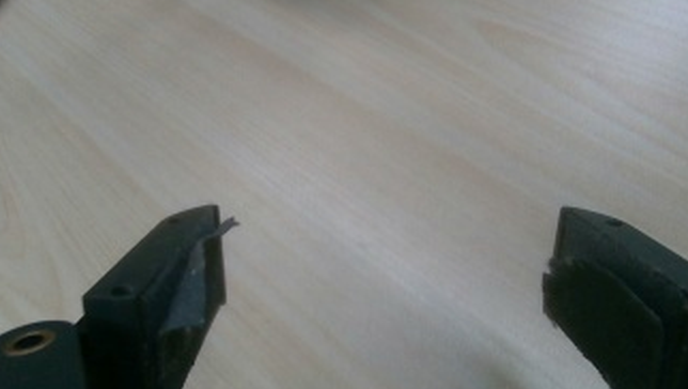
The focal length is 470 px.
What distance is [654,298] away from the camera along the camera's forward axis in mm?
70

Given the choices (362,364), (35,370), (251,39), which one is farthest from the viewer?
(251,39)

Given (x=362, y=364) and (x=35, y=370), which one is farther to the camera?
(x=362, y=364)

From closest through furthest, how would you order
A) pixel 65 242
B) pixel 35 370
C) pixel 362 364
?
pixel 35 370
pixel 362 364
pixel 65 242

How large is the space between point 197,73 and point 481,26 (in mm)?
127

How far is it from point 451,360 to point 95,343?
0.330 ft

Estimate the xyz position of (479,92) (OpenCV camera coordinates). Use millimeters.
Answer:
(54, -40, 184)

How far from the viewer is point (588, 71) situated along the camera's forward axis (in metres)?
0.183

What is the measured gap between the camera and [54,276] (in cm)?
16.3

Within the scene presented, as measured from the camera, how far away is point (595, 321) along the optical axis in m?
0.081

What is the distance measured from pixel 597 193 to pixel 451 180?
0.159 ft

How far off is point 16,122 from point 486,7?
21.6 centimetres

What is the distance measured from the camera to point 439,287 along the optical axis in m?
0.146

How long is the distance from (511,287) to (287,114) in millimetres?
108

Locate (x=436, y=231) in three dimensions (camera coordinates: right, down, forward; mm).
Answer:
(31, 13, 156)

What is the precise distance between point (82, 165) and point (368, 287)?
128 millimetres

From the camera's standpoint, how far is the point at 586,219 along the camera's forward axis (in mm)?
86

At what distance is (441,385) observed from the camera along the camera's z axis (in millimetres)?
132

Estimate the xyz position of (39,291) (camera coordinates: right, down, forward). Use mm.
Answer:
(-107, 34, 160)

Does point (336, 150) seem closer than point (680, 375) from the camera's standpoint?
No

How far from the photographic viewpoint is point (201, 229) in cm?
8.8

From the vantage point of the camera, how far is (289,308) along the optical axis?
14.8 centimetres
